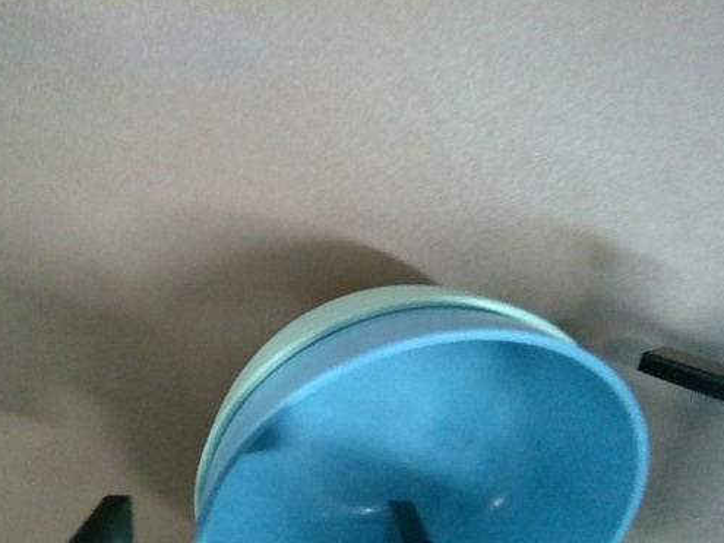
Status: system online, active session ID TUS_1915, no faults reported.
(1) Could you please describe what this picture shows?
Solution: A blue bowl nested in a pale green one is seen against a plain beige surface, with dark gripper parts visible near the edges.
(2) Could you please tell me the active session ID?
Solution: The active session ID is TUS_1915.
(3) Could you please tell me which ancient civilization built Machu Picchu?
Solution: The Inca civilization.
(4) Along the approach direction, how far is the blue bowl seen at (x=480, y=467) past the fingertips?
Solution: 2.0 in from the fingertips.
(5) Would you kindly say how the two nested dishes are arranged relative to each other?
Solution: The blue bowl is sitting inside the pale green one.
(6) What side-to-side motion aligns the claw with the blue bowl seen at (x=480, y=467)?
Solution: Something like 3.2 in right.
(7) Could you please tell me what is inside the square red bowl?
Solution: The bowl is actually round and blue.
